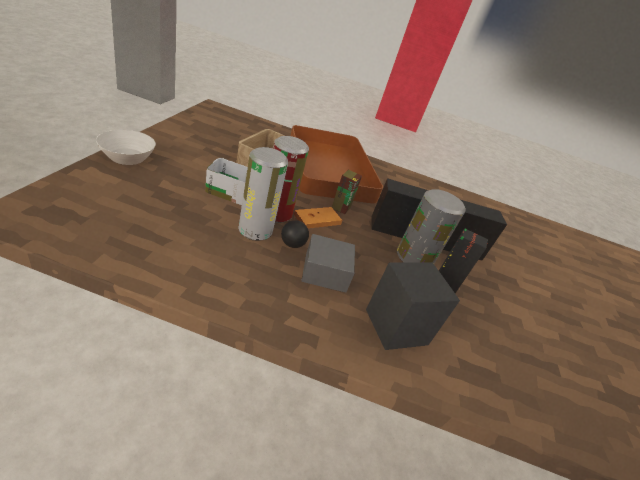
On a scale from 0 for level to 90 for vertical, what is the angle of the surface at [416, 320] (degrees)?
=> about 90°
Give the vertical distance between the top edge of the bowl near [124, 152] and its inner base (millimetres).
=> about 28 mm
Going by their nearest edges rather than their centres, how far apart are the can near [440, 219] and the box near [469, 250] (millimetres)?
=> about 33 mm
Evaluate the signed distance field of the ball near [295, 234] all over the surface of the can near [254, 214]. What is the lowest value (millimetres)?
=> about 14 mm
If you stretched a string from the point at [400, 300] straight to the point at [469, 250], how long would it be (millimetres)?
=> about 139 mm
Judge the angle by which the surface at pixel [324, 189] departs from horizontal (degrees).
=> about 90°
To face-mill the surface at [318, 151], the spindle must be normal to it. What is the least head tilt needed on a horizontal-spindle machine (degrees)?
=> about 90°
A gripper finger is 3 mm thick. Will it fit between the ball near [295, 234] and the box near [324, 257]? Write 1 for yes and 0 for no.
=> 1
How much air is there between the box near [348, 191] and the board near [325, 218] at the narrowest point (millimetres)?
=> about 11 mm
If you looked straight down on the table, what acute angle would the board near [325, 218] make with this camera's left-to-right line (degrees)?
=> about 28°
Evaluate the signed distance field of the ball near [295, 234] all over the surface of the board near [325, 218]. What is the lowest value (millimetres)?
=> about 31 mm
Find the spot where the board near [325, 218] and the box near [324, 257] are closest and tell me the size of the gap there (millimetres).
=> about 63 mm
